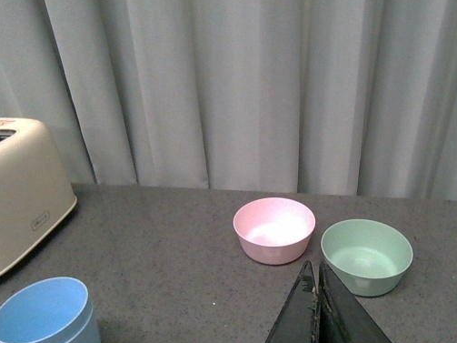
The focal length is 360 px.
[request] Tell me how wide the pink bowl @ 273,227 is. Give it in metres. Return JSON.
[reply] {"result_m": 0.113}
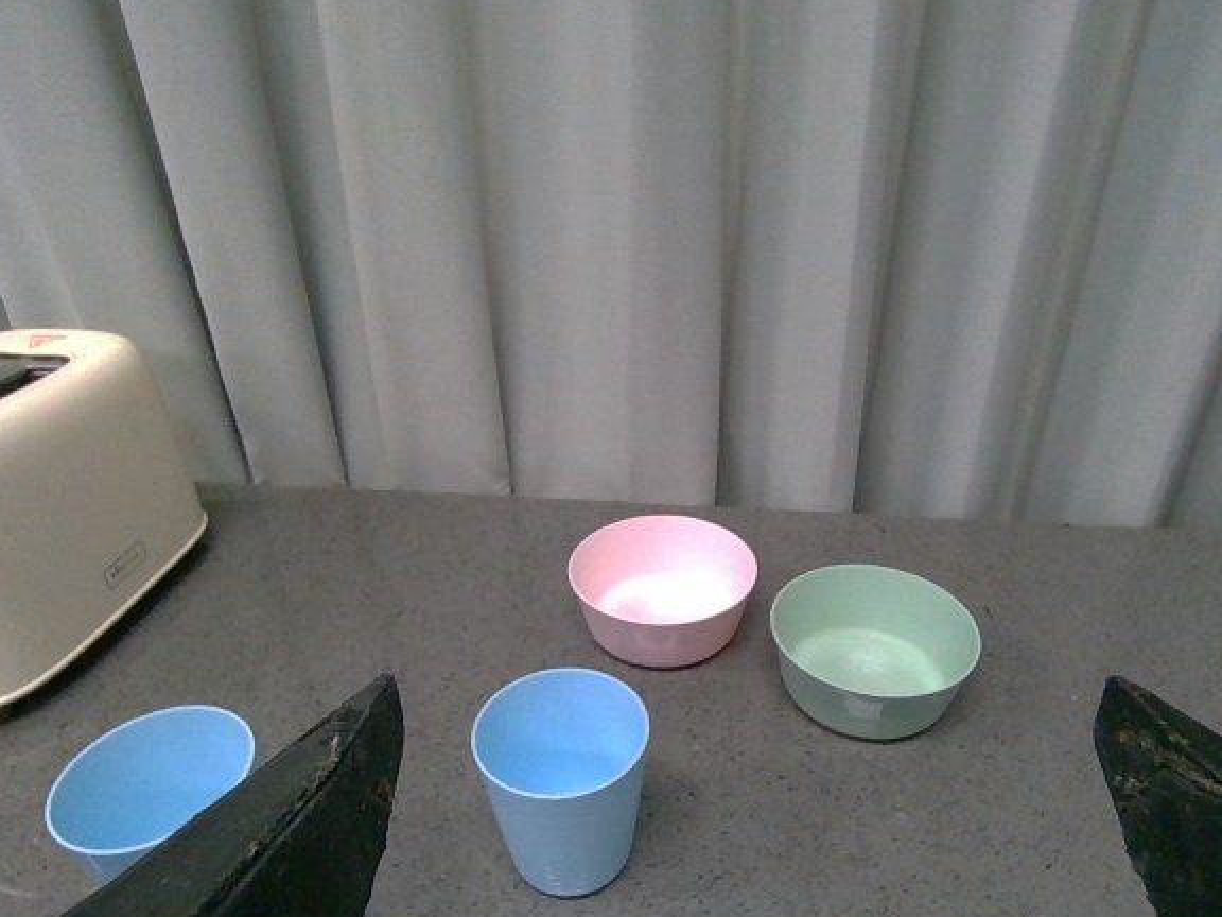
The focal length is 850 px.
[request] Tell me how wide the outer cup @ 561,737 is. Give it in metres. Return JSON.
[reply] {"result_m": 0.073}
